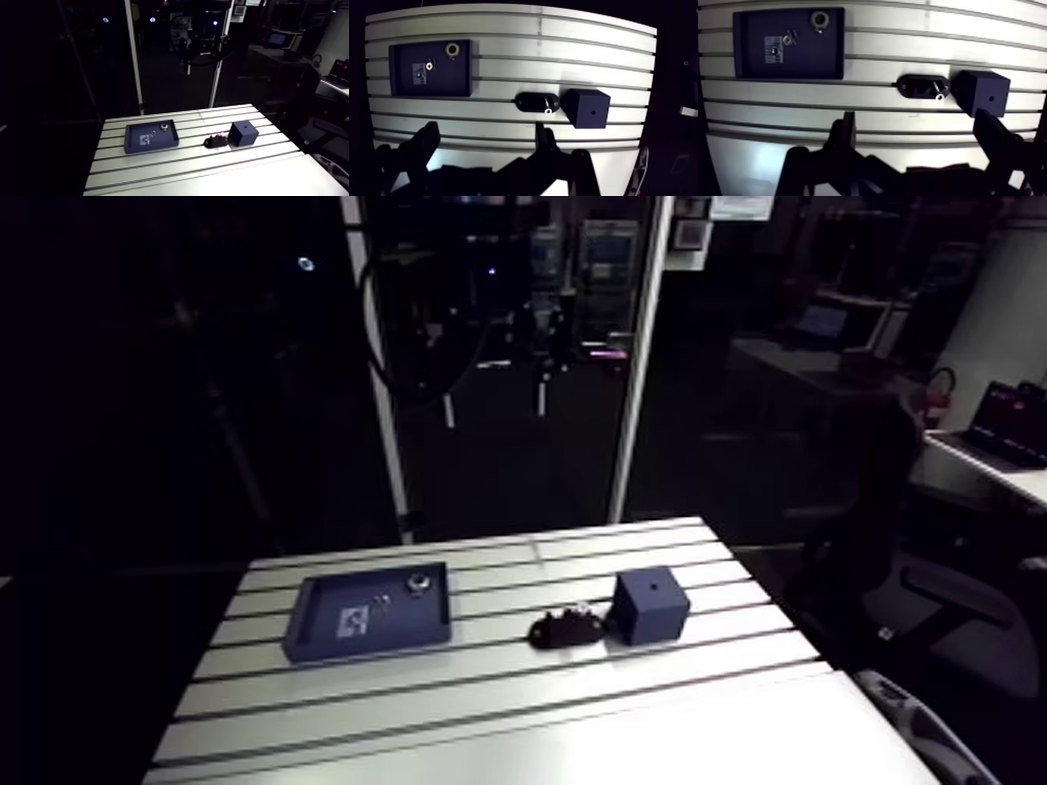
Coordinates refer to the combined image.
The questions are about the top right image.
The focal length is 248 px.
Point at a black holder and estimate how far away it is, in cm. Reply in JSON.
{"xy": [914, 85], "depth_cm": 45.3}
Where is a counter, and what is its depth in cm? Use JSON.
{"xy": [878, 48], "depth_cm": 44.8}
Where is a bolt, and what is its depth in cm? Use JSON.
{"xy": [938, 92], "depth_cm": 45.1}
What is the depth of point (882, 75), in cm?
46.2
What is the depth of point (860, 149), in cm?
49.1
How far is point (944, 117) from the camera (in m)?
0.49
